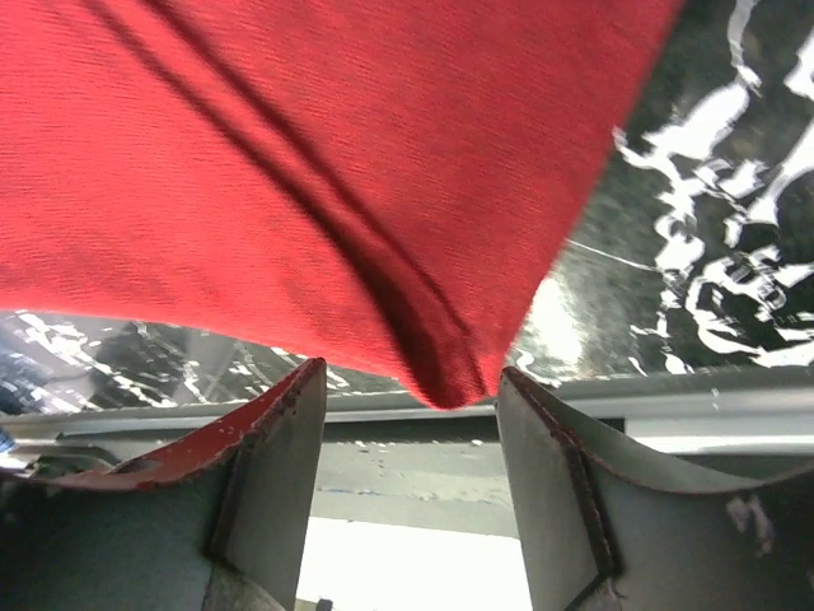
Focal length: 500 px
left or right from the gripper to the cloth at (344,181) ... left
the cloth at (344,181) along-axis offset from the fingertips (cm) ... 2.9
